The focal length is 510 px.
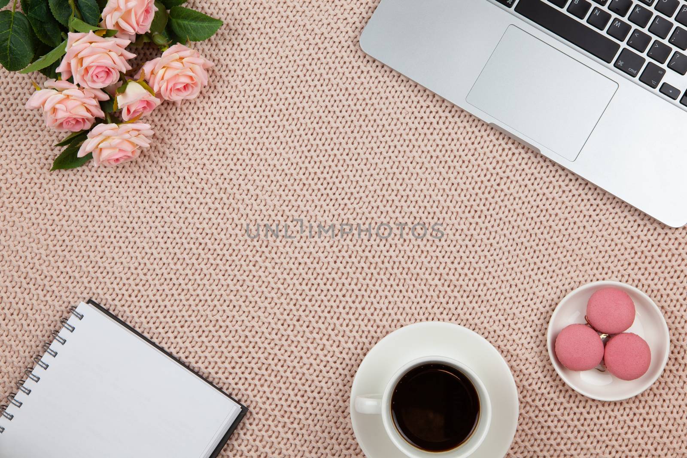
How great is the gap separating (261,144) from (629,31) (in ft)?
1.50

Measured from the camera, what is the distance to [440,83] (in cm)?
62

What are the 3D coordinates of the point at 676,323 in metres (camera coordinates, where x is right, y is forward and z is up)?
(0.41, 0.63, -0.12)

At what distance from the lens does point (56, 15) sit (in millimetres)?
575

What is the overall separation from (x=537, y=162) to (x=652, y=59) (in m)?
0.17

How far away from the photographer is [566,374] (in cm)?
61

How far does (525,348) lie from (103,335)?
1.71 feet

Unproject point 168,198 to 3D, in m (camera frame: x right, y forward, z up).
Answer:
(-0.23, 0.66, 0.04)

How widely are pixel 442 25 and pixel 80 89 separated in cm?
43

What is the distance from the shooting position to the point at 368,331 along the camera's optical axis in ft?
2.10

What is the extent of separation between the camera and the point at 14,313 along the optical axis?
661 millimetres

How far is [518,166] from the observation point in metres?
0.64

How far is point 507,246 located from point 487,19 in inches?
10.8

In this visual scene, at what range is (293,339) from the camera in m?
0.64

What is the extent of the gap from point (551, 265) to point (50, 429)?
2.12 feet

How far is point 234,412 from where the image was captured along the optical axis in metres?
0.62

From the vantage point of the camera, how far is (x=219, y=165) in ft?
2.15

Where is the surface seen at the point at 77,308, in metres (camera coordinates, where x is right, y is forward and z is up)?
(-0.33, 0.64, -0.10)
